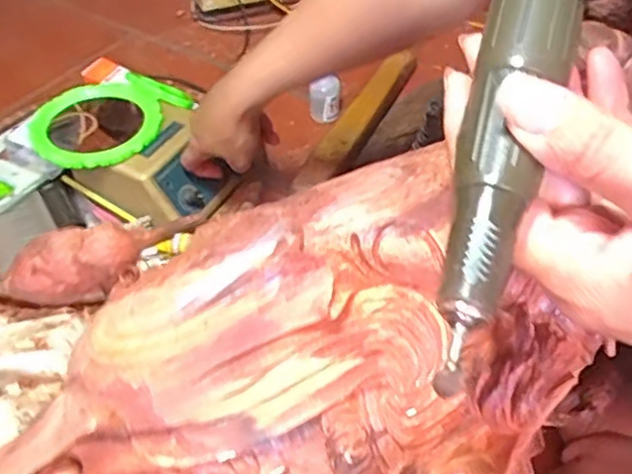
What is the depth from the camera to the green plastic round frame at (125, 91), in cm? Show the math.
Opposite edges: (30, 145), (190, 97)
Actual span across the line of sight ≈ 17.4 cm
Span in pixels = √((190 − 30)² + (145 − 97)²) = 167 px
Focal length ≈ 640 px
Depth = focal length × actual span / span in pixels = 640 × 17.4 / 167 = 66.7 cm
